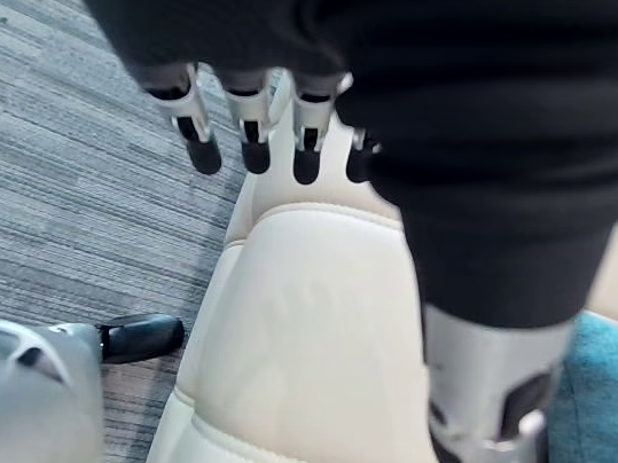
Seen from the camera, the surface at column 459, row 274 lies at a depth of 5 cm.
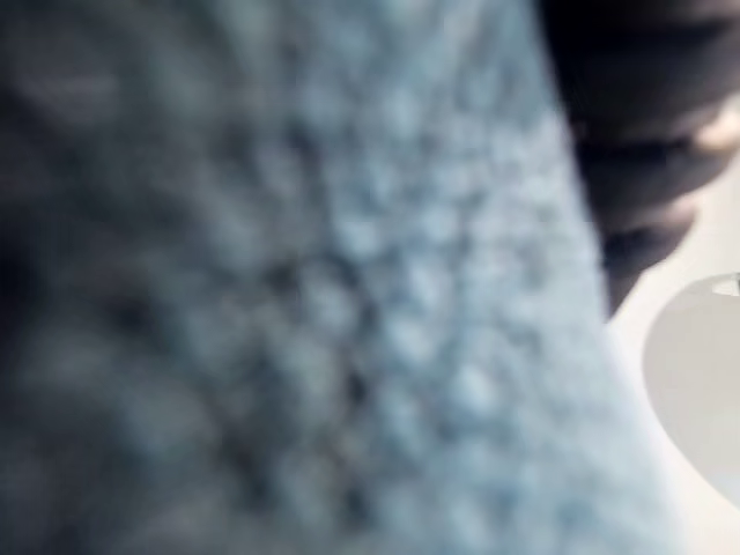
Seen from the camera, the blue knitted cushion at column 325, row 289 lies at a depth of 6 cm.
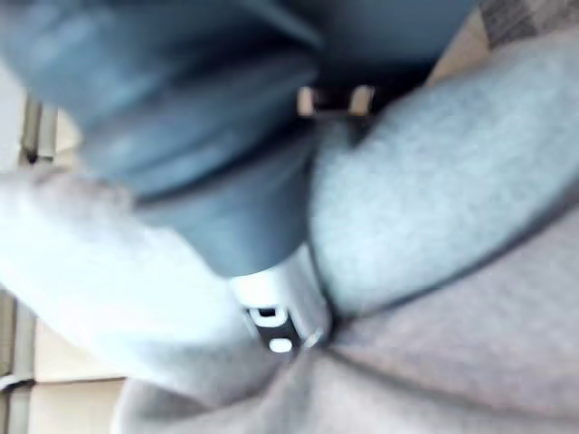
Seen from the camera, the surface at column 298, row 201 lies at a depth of 6 cm.
